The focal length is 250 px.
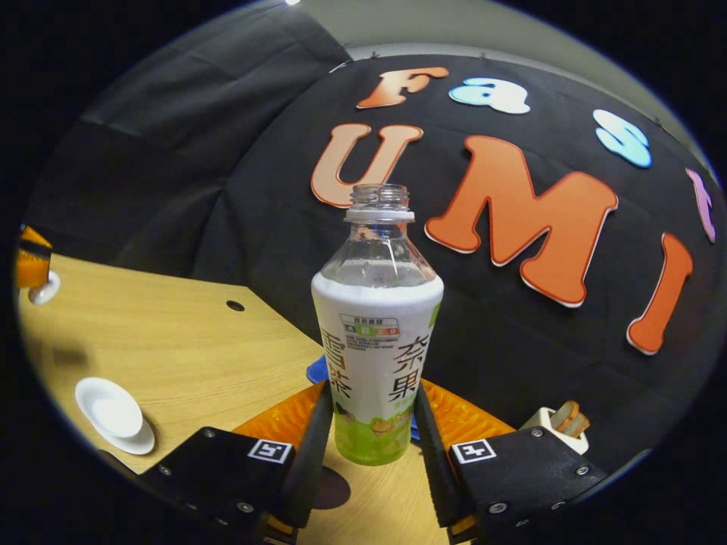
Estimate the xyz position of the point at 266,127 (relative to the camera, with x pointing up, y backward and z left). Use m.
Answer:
(0.662, -0.755, 0.392)

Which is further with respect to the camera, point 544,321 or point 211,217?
point 211,217

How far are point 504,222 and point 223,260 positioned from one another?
31.66 inches

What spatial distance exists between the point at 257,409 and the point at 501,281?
0.463 metres

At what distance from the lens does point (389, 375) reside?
0.090 m

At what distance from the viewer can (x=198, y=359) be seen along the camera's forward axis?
30.7 centimetres

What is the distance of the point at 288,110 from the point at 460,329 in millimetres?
1052

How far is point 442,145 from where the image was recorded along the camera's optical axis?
465mm

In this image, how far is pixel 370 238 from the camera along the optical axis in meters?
0.093

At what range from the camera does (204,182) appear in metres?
0.685

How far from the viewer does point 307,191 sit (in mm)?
618

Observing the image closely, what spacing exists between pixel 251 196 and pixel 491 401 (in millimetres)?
911

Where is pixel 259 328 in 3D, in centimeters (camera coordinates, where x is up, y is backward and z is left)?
(-14.7, -52.3, 24.7)

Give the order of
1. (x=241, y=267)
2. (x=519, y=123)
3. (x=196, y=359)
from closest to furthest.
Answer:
1. (x=196, y=359)
2. (x=519, y=123)
3. (x=241, y=267)

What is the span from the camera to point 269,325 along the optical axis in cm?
56.4

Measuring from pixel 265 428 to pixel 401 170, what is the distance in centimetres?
55.6

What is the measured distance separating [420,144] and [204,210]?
0.754 meters

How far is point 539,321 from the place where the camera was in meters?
0.343

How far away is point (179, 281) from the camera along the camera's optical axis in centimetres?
52.5

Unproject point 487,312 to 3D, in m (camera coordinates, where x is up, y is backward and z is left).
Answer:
(-0.082, -0.394, -0.224)

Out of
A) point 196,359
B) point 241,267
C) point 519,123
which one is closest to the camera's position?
point 196,359

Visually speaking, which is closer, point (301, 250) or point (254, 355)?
point (254, 355)
